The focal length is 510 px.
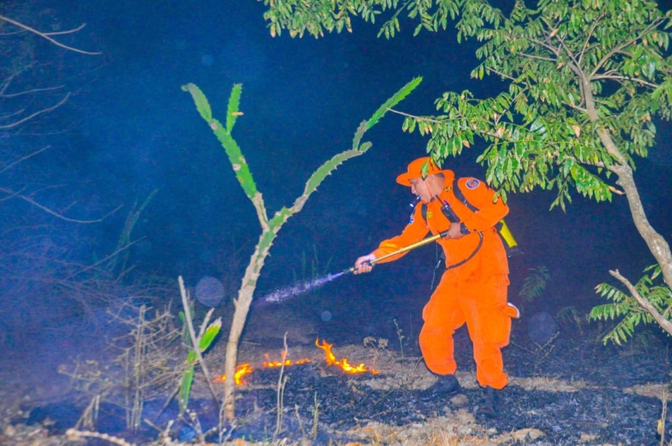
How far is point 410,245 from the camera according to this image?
500cm

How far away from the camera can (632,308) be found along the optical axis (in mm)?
4000

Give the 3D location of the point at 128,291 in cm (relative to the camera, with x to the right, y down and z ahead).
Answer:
(-220, 73, 545)

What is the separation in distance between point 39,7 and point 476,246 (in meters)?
5.10

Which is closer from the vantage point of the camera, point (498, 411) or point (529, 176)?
point (529, 176)

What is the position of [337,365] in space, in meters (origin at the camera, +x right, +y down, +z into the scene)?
(0.02, 1.60, 5.78)

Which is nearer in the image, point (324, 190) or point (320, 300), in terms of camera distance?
point (320, 300)

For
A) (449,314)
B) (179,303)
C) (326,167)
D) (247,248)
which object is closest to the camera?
(326,167)

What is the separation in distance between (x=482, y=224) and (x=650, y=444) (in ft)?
6.88

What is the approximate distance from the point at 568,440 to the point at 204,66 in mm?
7415

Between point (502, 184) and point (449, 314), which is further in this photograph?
point (449, 314)

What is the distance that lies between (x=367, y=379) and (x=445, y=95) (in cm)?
308

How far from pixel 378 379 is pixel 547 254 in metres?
6.83

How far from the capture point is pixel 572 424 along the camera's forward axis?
4332 millimetres

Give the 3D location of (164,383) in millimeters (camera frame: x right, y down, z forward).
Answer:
(-1397, 1310, 4207)

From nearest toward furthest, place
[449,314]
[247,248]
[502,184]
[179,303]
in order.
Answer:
[502,184], [449,314], [179,303], [247,248]

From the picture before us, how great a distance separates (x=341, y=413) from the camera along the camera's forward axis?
14.4 ft

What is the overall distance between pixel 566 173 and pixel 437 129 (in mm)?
894

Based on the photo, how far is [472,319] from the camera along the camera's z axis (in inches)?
184

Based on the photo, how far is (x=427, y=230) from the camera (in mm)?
5258

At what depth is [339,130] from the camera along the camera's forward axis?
10555 mm

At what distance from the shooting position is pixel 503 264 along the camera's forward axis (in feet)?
15.6

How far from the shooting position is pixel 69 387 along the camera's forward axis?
3979 mm
